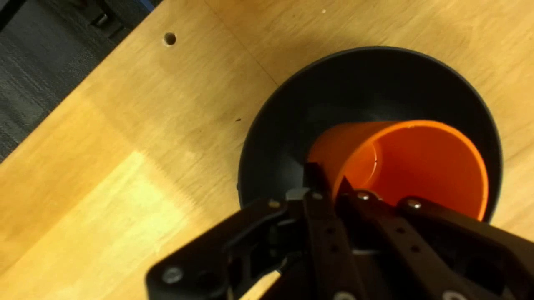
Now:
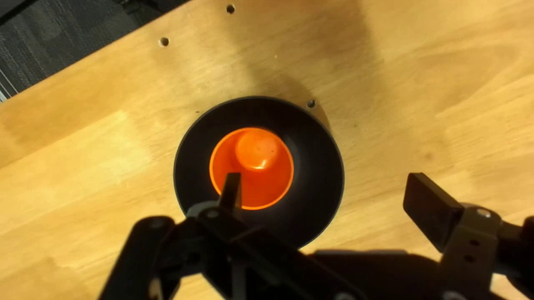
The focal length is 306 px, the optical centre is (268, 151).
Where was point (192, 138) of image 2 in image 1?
[252, 150]
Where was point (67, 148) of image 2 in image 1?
[77, 225]
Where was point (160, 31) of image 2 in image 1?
[161, 25]
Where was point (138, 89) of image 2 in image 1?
[151, 114]
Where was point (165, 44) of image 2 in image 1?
[171, 42]
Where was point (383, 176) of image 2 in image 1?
[513, 129]
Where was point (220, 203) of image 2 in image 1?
on the gripper
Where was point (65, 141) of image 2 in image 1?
[71, 215]
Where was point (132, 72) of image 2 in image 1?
[137, 93]
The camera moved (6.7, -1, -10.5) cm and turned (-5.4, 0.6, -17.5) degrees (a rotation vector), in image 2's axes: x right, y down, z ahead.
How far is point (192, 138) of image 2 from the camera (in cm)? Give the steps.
In image 1: (252, 150)
Lens distortion: small
Without the rotation = (252, 150) rotated by (5.4, -0.6, 17.5) degrees = (254, 116)
Parallax in x = 254 − 192 = 62 px
Pixels from centre = 254 − 268 = -14 px
Depth = (focal length × move right − pixels from centre × move ahead) / parallax = (306 × 6.7 − (-14) × (-10.5)) / 62 = (2050.2 − 147) / 62 = 1903.2 / 62 = 30.7 cm
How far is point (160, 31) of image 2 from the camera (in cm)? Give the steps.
In image 1: (161, 25)
Lens distortion: small
Without the rotation = (161, 25) rotated by (5.4, -0.6, 17.5) degrees = (202, -39)
Parallax in y = -39 − 31 = -70 px
Pixels from centre = -39 − 151 = -190 px
Depth = (focal length × move down − pixels from centre × move ahead) / parallax = (306 × (-1) − (-190) × (-10.5)) / (-70) = (-306 − 1995) / (-70) = -2301 / (-70) = 32.9 cm
